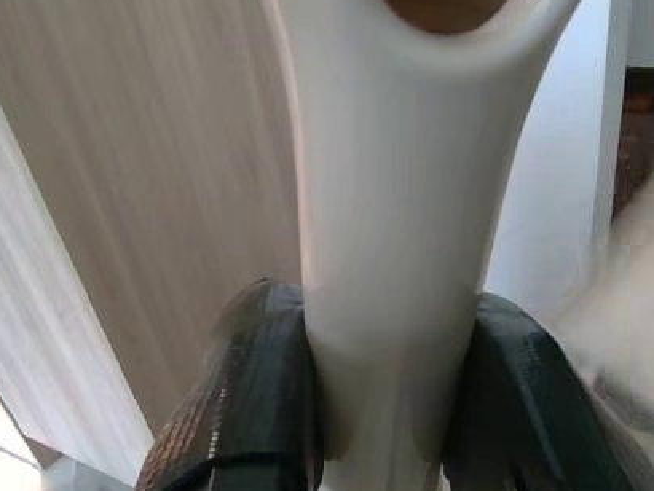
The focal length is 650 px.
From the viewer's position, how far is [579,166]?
32.73 inches

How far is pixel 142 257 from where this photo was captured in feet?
2.568

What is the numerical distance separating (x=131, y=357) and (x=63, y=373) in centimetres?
14.5

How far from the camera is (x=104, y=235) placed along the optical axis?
730 millimetres

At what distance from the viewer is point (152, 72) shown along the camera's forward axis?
2.502ft

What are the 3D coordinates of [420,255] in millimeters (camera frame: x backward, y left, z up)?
(-67, -10, -1)

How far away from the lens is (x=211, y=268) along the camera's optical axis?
0.888m

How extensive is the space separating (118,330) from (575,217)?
599mm

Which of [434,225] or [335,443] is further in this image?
[335,443]

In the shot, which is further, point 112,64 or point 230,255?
point 230,255

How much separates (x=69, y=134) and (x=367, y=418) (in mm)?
664

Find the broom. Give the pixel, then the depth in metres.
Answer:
(397, 206), 0.064 metres

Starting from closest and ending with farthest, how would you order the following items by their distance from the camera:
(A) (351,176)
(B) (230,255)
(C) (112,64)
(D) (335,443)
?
1. (A) (351,176)
2. (D) (335,443)
3. (C) (112,64)
4. (B) (230,255)

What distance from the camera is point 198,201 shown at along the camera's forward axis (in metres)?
0.852

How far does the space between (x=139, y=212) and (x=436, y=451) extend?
72.1 cm

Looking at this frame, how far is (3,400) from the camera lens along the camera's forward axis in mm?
1066

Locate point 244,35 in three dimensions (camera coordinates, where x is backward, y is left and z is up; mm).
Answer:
(-890, 110, 281)

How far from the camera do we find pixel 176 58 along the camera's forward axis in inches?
31.22
